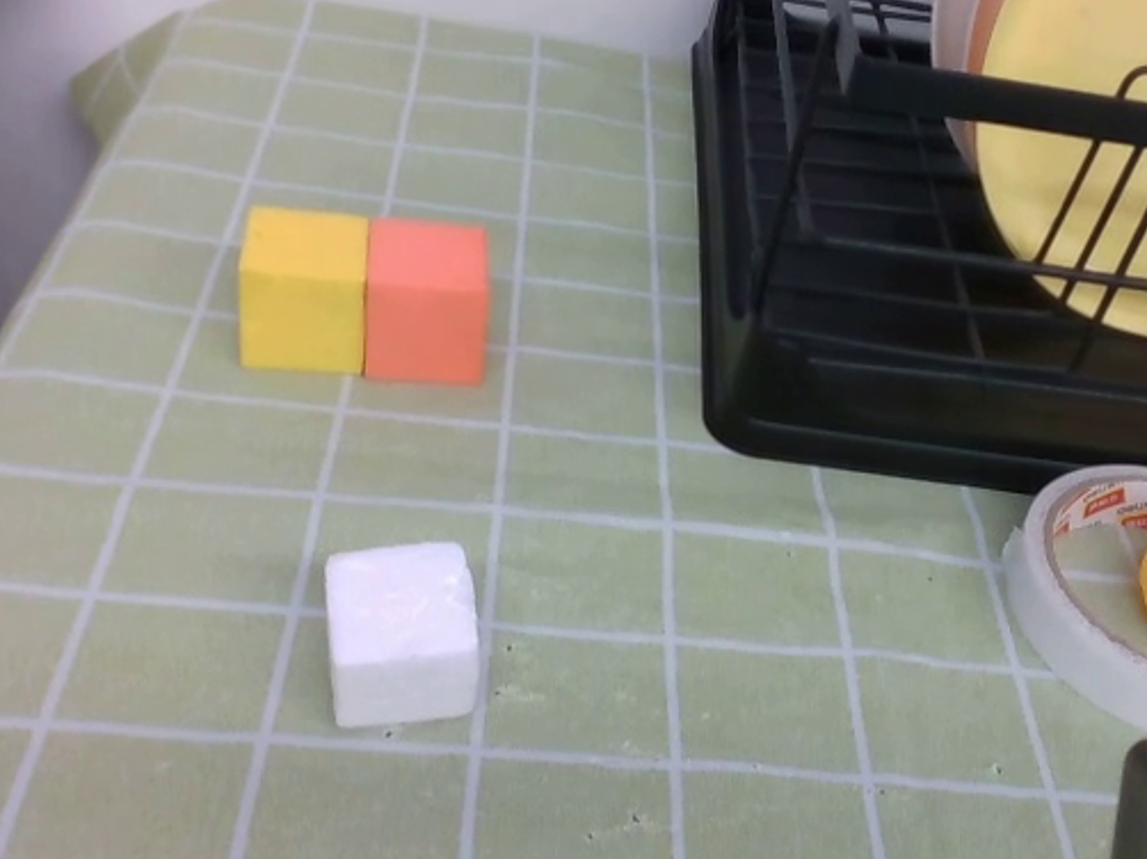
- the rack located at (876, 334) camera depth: 0.44 m
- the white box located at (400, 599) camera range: 0.33 m
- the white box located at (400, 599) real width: 0.03 m
